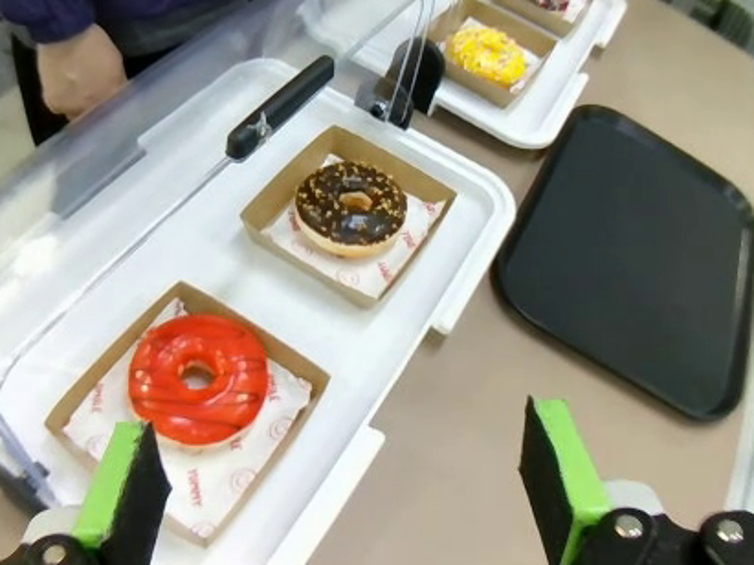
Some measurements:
(1) Teleop here, how wide is the red donut so I can set the jaws in cm? Leave out the unit.
Solution: 9.1
(2) From where the camera stands, is the red donut or the black tray closer?
Solution: red donut
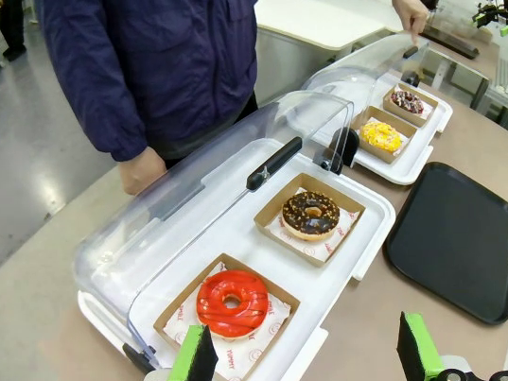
(3) From where the camera stands, is the black tray or the red donut closer?
Solution: red donut
